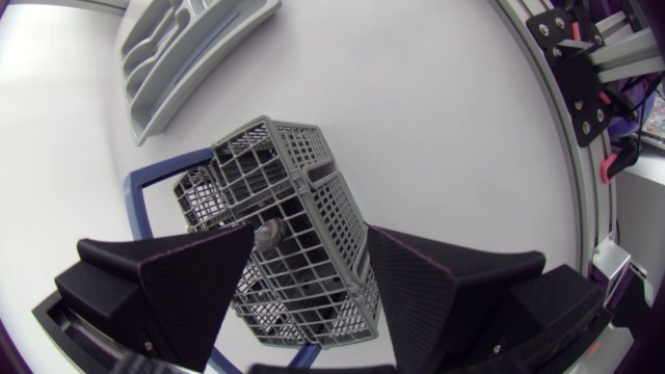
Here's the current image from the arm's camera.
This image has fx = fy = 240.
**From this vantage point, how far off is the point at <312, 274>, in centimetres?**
Somewhere near 18.4 centimetres.

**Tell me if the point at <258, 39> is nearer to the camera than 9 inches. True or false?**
False

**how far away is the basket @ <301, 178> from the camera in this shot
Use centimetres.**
About 17.1 centimetres from the camera.

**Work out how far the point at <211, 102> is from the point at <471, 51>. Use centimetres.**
Around 37.3 centimetres, point to point.

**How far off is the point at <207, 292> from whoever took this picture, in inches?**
About 2.6 inches.

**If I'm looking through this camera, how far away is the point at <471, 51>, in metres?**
It's 0.210 metres away.

